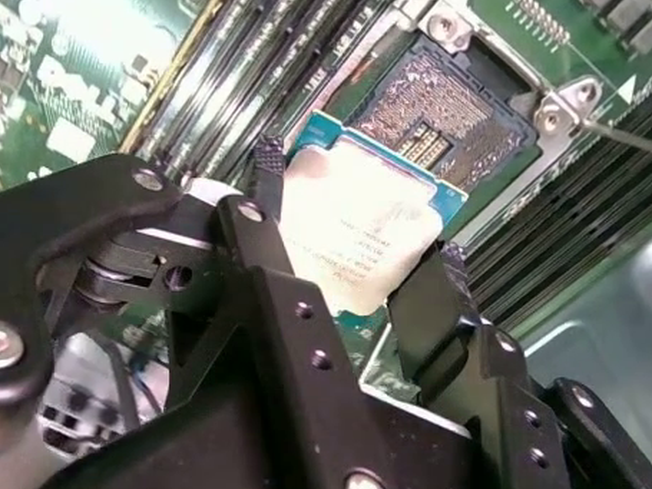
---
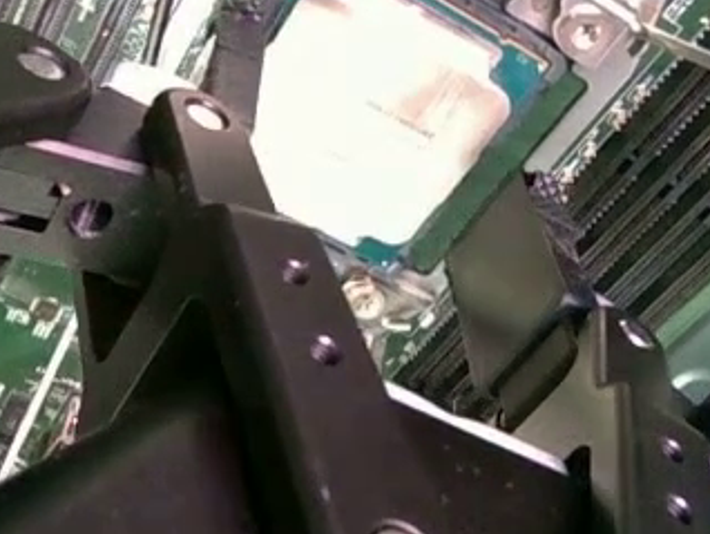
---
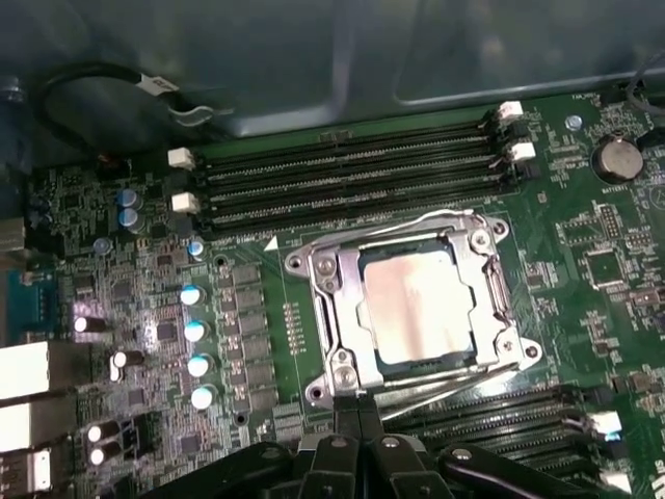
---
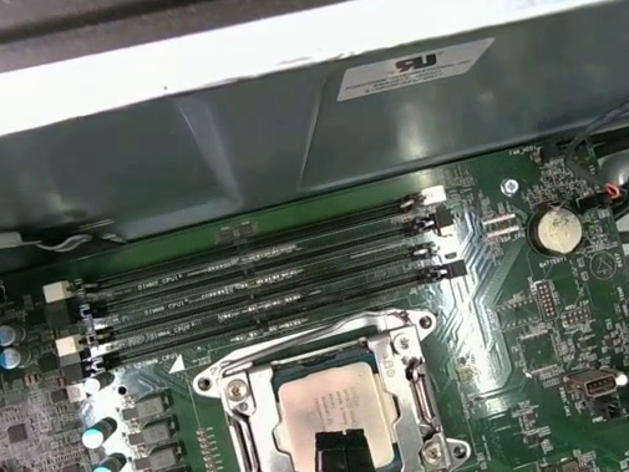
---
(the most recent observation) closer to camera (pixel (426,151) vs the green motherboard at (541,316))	pixel (426,151)
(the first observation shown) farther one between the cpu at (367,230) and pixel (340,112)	pixel (340,112)
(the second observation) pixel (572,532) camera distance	87 mm
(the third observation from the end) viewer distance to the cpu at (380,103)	155 mm
